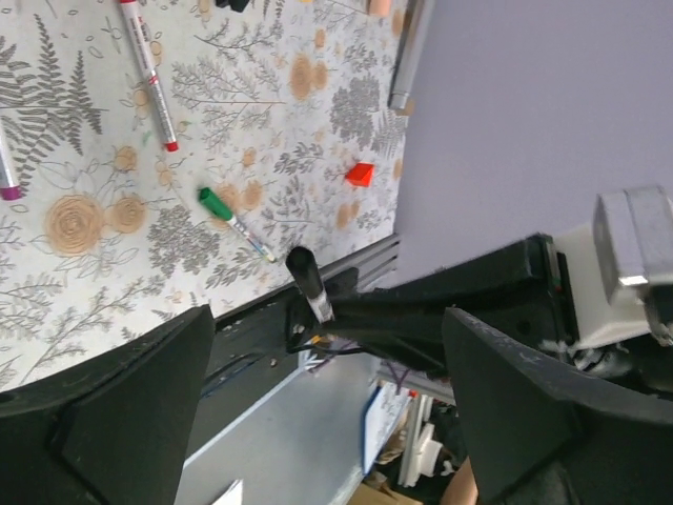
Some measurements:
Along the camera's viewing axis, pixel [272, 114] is 454 millimeters out.
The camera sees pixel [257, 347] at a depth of 513 millimeters.
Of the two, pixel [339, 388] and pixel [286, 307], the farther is pixel [339, 388].
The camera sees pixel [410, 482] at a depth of 1478 millimeters.
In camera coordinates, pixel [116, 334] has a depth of 335 millimeters.
